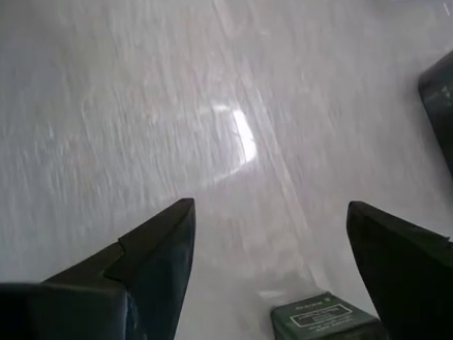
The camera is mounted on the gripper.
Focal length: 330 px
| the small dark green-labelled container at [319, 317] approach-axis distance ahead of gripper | 91 millimetres |
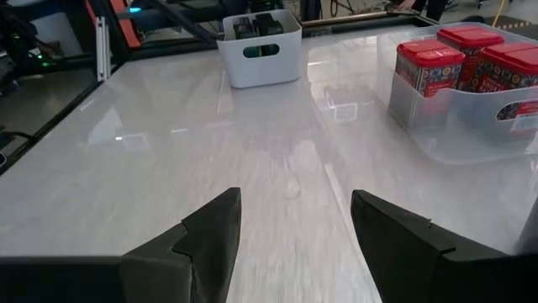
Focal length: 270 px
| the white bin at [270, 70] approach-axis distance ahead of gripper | 379 millimetres |
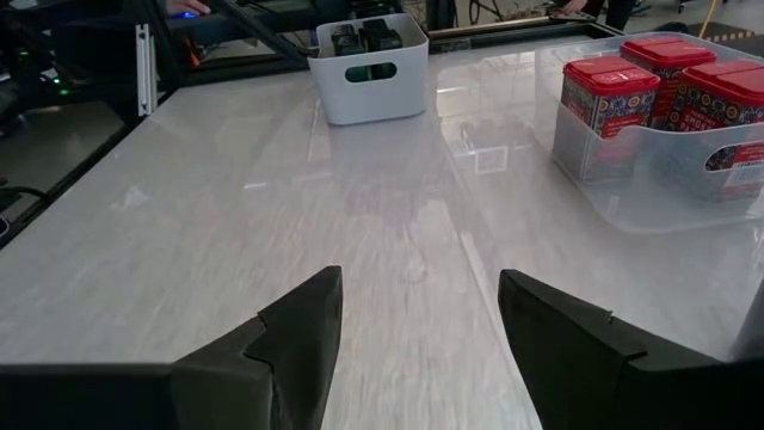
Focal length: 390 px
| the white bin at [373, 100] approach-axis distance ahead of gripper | 392 millimetres |
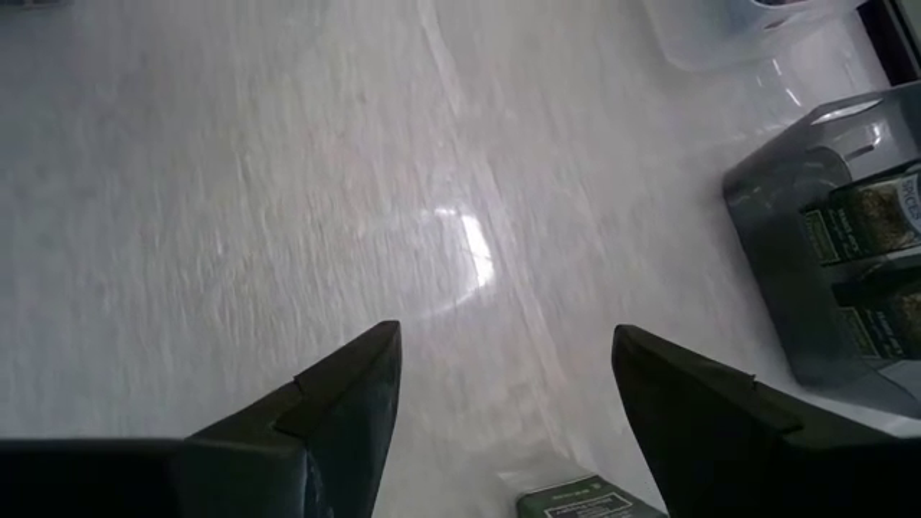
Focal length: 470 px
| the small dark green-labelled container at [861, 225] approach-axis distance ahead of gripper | 169 millimetres |
